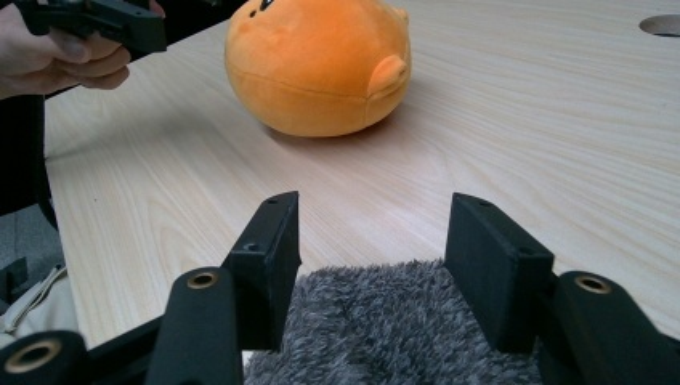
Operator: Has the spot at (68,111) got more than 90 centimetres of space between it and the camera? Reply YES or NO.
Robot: NO.
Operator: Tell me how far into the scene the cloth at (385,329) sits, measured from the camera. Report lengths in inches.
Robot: 5.8 inches.
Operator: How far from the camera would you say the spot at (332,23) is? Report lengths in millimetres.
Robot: 223 millimetres.
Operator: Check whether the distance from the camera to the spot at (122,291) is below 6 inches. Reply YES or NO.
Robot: NO.
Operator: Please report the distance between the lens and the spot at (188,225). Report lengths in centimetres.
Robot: 25.2 centimetres.
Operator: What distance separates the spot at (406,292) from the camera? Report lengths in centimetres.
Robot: 15.7 centimetres.
